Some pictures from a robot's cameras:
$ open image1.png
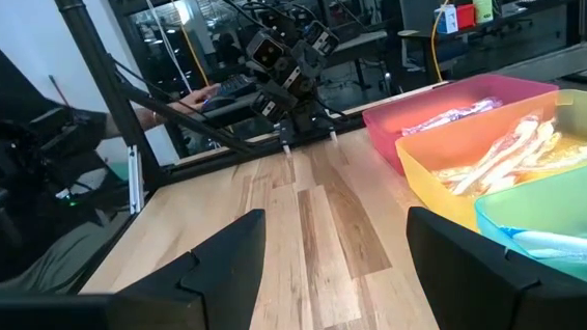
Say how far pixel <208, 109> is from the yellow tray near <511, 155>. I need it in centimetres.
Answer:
92.9 centimeters
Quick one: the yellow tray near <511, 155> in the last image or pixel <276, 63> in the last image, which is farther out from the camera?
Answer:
pixel <276, 63> in the last image
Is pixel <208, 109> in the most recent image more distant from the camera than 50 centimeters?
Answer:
yes
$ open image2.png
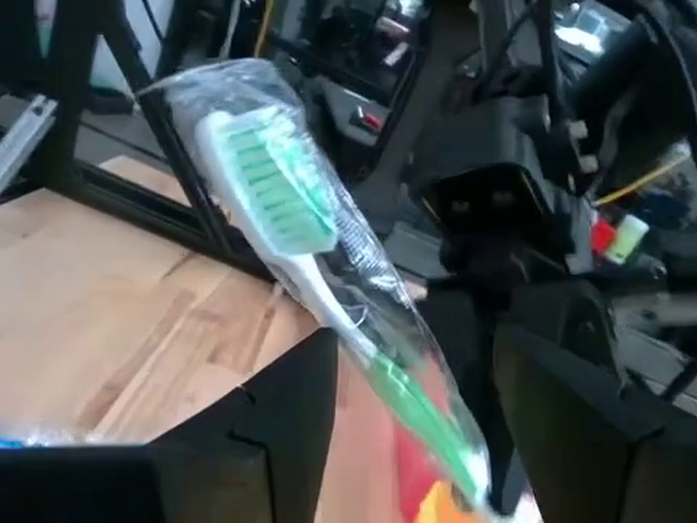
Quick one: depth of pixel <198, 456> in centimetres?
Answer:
4.1 centimeters
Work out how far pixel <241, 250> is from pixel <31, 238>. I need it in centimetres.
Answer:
22.1 centimeters
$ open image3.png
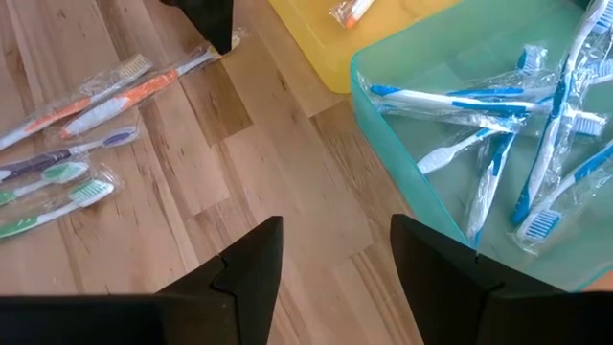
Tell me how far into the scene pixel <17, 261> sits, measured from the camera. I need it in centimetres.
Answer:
24.7 centimeters
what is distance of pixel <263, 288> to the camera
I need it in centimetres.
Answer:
7.8 centimeters
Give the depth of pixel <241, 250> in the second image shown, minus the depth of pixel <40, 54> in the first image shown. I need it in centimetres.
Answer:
-206.7 centimeters
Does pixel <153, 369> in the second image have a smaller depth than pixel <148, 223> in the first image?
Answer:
yes
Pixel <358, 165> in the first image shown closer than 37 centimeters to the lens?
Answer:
no
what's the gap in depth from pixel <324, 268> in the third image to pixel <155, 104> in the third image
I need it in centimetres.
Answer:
5.2 centimeters
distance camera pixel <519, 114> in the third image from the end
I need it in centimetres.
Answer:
44.8 centimeters
